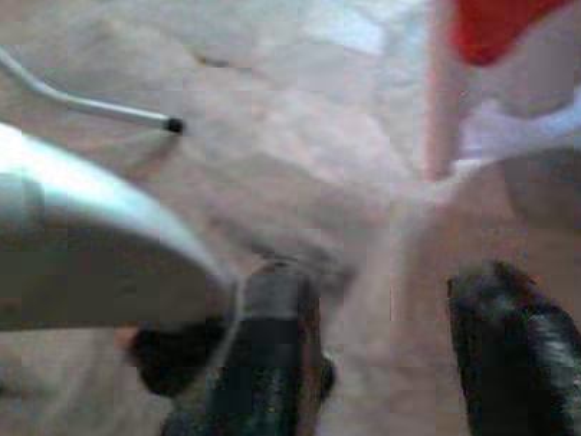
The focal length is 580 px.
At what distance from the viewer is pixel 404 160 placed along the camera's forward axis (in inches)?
34.85

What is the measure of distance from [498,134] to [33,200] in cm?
75.4

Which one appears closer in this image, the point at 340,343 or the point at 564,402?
the point at 564,402

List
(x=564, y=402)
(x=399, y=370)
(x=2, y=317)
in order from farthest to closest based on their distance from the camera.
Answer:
(x=399, y=370), (x=2, y=317), (x=564, y=402)

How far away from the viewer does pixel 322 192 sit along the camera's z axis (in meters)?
0.884

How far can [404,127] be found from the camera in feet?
3.003

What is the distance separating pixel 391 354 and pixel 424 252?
15.7 cm

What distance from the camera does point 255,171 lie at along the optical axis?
36.46 inches

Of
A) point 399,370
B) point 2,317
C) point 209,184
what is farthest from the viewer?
point 209,184

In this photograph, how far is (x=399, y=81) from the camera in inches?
38.02

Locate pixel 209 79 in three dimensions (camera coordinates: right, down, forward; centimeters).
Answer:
(-14.1, -24.2, 104.8)

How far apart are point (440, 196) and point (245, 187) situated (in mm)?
300

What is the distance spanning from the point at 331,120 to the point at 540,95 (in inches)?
12.77

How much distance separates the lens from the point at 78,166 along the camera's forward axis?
0.286 metres

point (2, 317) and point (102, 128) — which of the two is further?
point (102, 128)

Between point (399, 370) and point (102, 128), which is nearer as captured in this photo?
point (399, 370)

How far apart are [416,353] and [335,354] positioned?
10.5 centimetres

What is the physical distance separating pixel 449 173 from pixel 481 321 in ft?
2.589

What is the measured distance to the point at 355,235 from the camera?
838mm

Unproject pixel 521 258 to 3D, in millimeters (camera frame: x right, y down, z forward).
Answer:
(322, 56, 782)

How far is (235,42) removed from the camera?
3.564ft

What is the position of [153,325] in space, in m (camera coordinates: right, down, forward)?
(-0.081, 0.064, 0.349)

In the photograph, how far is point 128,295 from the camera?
31.2 cm
